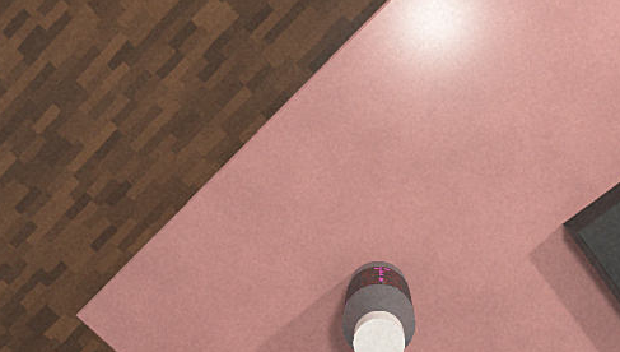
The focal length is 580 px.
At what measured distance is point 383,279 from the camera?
0.376 metres

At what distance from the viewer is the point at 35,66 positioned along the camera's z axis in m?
1.418

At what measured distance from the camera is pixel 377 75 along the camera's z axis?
0.409 m

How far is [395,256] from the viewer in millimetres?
422

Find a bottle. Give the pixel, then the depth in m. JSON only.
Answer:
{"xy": [378, 314], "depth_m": 0.334}

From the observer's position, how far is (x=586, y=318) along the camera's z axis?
410 mm

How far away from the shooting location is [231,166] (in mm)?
428

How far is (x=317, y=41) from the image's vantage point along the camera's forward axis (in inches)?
52.72
